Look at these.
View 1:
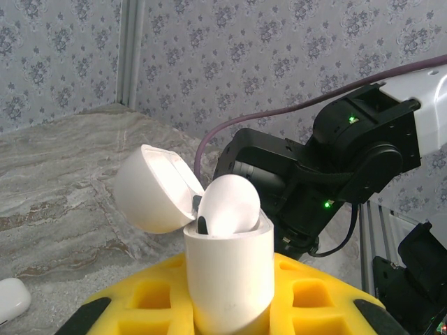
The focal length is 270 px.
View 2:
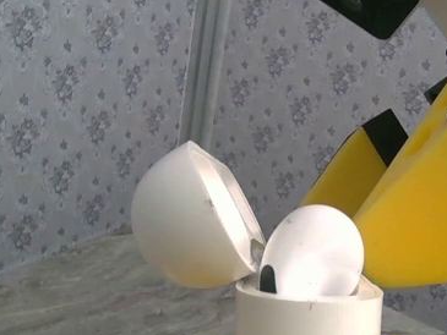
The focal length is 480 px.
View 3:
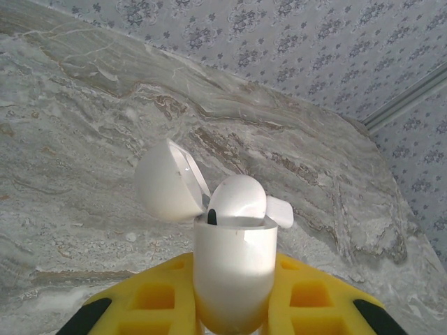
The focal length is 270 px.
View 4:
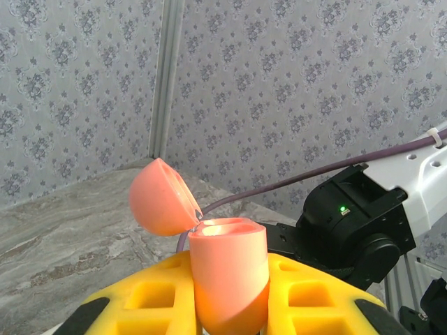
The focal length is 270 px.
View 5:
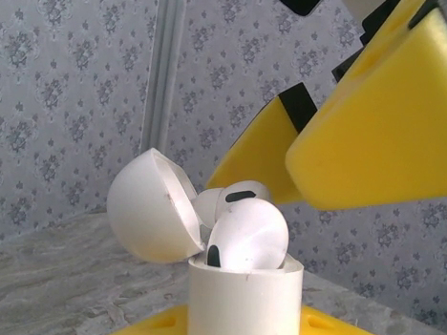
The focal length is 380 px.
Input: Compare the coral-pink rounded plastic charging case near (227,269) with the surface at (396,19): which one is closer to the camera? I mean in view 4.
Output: the coral-pink rounded plastic charging case near (227,269)
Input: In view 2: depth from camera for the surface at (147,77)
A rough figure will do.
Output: roughly 767 mm
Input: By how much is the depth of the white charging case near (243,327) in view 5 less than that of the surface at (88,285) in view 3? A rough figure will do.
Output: 183 mm
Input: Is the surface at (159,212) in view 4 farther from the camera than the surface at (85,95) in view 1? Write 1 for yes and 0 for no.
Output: 0
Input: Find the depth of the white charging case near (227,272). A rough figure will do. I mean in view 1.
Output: roughly 56 mm
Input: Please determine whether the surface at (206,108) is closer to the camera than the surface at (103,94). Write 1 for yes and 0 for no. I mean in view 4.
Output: 0
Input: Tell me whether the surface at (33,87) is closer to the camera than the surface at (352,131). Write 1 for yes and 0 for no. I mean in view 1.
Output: 0
